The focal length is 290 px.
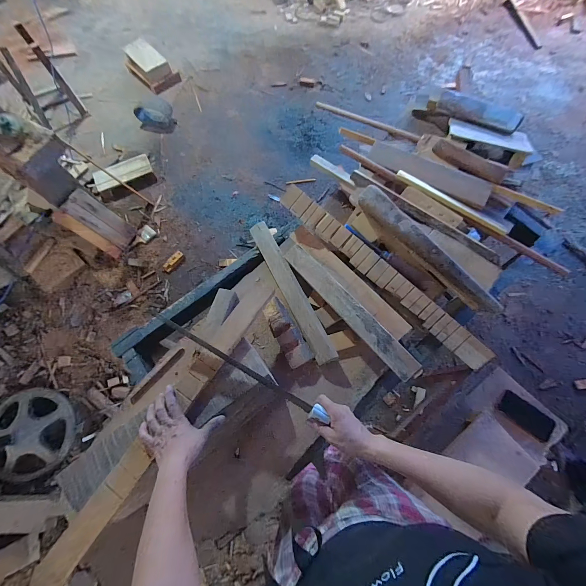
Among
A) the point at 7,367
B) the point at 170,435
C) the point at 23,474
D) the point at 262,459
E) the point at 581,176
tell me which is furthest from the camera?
the point at 581,176

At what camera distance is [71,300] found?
4.800 feet

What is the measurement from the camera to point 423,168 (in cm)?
81.0

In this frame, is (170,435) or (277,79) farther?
(277,79)

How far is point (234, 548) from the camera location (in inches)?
43.31

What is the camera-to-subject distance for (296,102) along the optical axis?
1975mm

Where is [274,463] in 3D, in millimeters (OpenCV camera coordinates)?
(-41, 368, 622)

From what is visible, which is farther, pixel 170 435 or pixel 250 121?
pixel 250 121

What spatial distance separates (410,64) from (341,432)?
8.423 ft

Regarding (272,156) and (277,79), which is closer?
(272,156)

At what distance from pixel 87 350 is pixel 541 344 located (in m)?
2.13

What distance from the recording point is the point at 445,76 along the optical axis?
6.627 ft

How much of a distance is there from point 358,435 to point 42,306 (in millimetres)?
1669

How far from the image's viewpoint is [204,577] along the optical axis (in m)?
1.04

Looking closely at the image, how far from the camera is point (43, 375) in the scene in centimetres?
133.8

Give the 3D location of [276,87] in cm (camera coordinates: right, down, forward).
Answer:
(-11.9, -145.7, 203.4)

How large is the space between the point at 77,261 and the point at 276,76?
5.913ft

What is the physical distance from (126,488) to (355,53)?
2.76m

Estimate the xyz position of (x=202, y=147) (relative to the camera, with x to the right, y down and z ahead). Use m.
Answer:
(-0.582, -0.934, 1.839)

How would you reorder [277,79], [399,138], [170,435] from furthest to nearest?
[277,79]
[399,138]
[170,435]

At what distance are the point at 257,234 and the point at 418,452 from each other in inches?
23.66

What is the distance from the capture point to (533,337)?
52.84 inches

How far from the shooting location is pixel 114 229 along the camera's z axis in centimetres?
152.7
